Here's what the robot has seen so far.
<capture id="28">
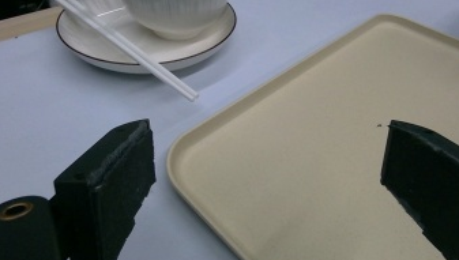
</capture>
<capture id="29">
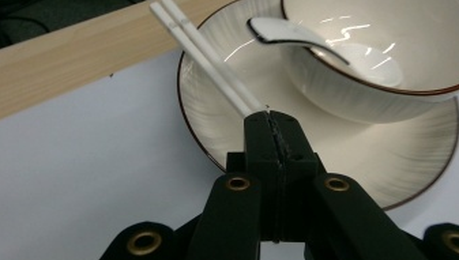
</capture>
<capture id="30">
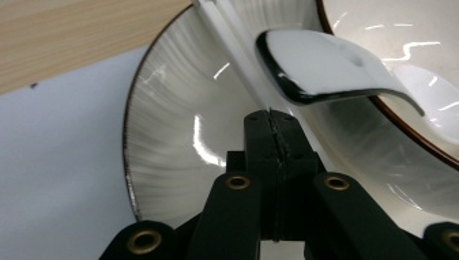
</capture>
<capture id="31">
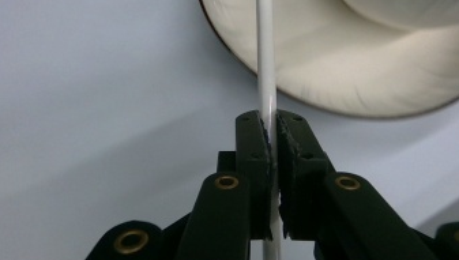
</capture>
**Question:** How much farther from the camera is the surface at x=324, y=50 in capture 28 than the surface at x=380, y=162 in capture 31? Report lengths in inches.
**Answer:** 6.1

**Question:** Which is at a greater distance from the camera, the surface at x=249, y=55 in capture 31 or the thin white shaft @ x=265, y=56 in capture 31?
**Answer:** surface at x=249, y=55 in capture 31

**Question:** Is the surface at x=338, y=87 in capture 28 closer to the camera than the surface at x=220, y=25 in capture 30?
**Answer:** No

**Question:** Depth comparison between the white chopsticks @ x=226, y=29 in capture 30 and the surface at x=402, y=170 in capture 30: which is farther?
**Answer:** white chopsticks @ x=226, y=29 in capture 30

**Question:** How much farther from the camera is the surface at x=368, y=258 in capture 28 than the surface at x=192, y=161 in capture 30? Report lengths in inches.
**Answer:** 2.2

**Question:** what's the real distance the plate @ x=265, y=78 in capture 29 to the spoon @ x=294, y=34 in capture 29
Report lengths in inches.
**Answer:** 3.5

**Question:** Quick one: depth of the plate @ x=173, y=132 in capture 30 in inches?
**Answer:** 5.0

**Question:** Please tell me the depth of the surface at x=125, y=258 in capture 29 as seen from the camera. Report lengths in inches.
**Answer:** 2.2

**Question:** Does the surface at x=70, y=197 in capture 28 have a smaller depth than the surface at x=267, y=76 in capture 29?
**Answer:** Yes

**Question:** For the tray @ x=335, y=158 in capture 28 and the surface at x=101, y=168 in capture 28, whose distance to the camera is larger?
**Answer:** tray @ x=335, y=158 in capture 28

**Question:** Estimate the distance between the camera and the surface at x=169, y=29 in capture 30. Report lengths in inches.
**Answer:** 5.1

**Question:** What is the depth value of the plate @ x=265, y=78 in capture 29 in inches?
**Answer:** 8.6

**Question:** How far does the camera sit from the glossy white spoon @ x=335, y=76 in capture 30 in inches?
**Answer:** 2.1

